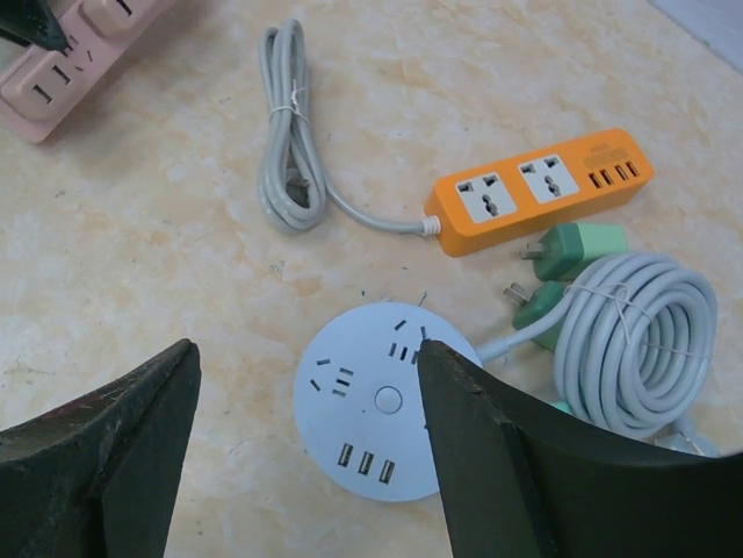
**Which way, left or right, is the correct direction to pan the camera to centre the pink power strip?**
Left

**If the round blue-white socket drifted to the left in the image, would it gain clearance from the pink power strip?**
No

